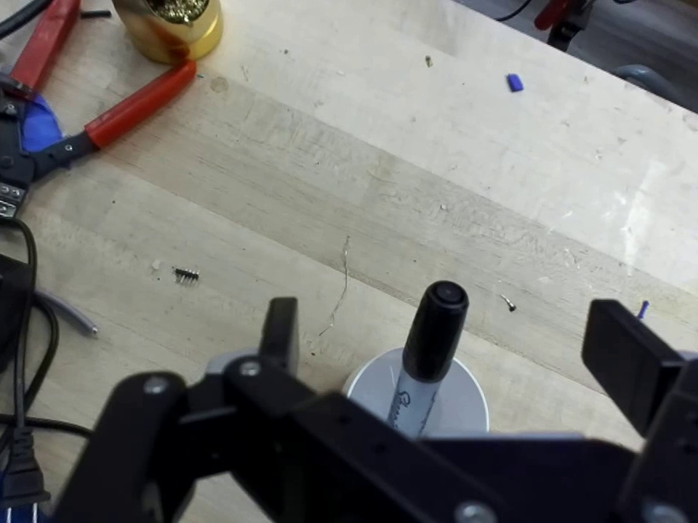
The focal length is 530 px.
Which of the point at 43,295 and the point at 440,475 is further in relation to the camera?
the point at 43,295

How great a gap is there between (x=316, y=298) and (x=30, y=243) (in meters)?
0.180

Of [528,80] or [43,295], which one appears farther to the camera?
[528,80]

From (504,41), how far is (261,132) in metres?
0.196

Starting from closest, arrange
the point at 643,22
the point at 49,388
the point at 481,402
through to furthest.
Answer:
the point at 481,402
the point at 49,388
the point at 643,22

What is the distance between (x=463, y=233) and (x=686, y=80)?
1502mm

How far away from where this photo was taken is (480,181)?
37.8 cm

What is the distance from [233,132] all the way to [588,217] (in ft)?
0.843

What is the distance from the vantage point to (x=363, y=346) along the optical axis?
0.347 m

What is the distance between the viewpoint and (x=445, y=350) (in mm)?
235

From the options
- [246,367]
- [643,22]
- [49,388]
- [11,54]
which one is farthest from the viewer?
[643,22]

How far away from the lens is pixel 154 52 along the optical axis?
1.188ft

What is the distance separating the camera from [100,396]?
32.4 centimetres

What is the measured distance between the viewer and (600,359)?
0.152 meters

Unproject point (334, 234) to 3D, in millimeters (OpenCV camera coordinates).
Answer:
(-10, -18, 360)

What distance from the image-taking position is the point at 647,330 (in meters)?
0.136

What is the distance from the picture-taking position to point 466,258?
1.199 ft

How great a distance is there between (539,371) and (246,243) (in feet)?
0.697

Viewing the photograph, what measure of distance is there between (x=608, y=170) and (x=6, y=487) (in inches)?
17.06

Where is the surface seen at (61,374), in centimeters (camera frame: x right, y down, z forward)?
(-17.6, 6.9, 32.5)

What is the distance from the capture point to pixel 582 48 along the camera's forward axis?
1498 mm

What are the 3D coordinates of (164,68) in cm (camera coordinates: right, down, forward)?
(-12.9, -13.5, 37.1)

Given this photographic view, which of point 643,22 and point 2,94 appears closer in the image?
point 2,94
